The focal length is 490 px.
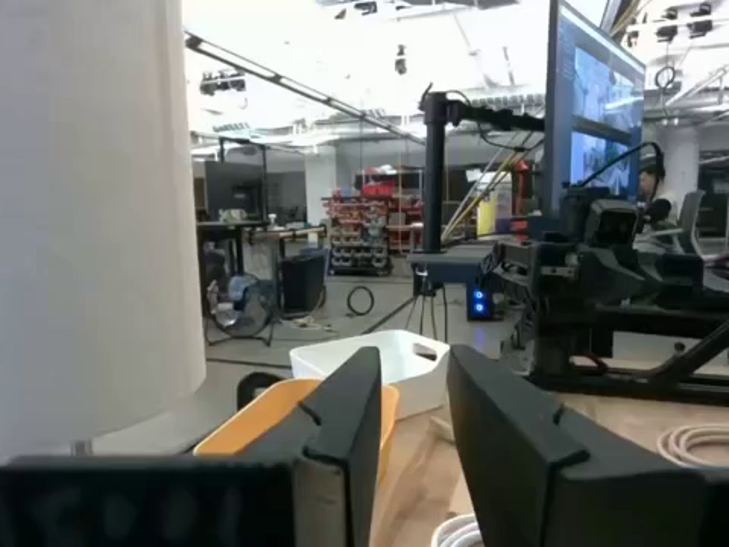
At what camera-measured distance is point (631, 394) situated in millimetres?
562

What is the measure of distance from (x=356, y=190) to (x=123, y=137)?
4.702m

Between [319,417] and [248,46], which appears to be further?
[248,46]

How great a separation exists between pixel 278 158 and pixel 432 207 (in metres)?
3.935

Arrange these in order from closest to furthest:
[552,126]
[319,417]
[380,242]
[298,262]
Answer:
[319,417] → [552,126] → [298,262] → [380,242]

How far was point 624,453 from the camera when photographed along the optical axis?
59mm

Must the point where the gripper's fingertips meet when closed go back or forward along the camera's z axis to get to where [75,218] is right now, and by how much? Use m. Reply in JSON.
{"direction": "forward", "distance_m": 0.134}

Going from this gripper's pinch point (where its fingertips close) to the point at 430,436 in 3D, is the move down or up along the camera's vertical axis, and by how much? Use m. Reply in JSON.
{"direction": "down", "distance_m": 0.146}

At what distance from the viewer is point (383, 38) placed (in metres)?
4.757

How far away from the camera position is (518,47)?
4550mm

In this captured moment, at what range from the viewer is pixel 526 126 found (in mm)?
1539

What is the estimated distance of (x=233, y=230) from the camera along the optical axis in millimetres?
4043

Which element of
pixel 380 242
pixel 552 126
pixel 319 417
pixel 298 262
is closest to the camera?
pixel 319 417

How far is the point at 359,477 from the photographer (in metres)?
0.071

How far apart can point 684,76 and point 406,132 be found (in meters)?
2.650

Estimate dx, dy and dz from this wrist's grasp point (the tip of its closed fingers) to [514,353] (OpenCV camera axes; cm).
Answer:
(20.4, 9.5, 59.4)

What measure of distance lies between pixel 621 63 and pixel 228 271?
10.874 ft

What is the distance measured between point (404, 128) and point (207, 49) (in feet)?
6.856

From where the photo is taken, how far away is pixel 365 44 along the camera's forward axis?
4788 millimetres

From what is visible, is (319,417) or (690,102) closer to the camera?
(319,417)

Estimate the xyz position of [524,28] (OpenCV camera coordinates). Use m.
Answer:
(1.464, -2.243, 4.471)

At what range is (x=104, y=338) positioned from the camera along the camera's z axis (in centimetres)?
26.3

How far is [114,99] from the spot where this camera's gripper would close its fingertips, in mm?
219

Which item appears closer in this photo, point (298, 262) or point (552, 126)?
point (552, 126)

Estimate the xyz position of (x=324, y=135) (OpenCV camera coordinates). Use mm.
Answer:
(-410, -1400, 5025)

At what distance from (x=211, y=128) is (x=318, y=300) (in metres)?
2.303

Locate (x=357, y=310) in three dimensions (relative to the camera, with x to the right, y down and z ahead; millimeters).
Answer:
(-51, 281, 3717)
